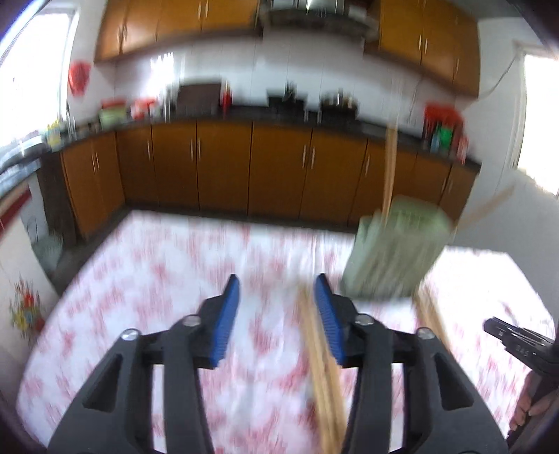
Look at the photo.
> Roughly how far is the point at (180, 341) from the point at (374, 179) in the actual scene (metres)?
1.54 metres.
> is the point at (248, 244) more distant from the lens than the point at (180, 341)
Yes.
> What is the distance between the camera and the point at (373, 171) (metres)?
1.34 metres.
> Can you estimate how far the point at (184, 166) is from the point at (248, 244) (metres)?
1.26 metres.
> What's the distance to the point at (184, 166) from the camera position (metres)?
1.38 metres.
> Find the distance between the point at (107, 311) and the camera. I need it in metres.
0.21 metres.
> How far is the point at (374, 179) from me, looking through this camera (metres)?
1.38 metres.
